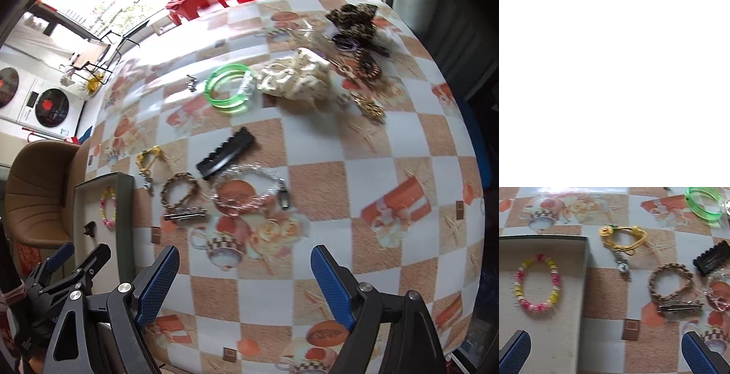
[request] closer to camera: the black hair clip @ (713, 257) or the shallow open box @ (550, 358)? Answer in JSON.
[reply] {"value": "shallow open box"}
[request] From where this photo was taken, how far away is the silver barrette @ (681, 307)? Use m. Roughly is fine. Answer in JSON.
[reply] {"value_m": 0.21}
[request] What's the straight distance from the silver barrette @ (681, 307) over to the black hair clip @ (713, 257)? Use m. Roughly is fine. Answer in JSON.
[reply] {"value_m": 0.09}
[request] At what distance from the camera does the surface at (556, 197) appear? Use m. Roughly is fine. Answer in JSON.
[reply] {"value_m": 0.27}
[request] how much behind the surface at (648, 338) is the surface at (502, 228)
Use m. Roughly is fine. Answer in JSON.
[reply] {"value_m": 0.04}
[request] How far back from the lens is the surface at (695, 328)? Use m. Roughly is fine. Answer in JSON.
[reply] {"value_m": 0.21}
